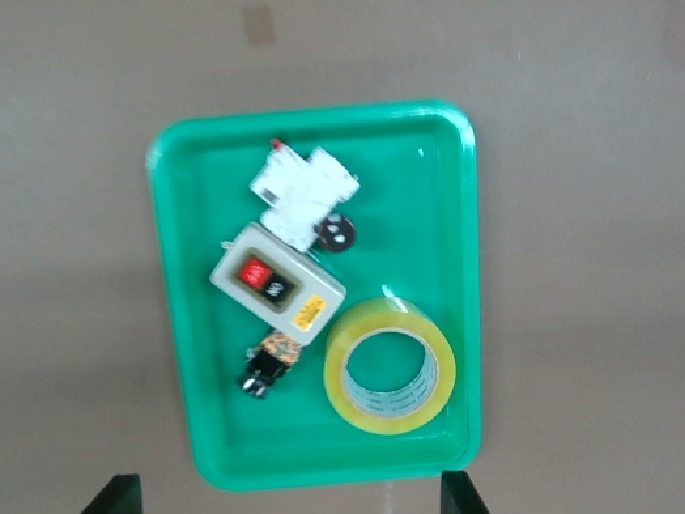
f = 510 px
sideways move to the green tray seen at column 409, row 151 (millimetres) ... 81 to the right
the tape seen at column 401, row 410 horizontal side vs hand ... right
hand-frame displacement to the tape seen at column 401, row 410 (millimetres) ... 76 to the right, then 66 down, then 275 forward
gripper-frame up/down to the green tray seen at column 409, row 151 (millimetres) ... 156 up
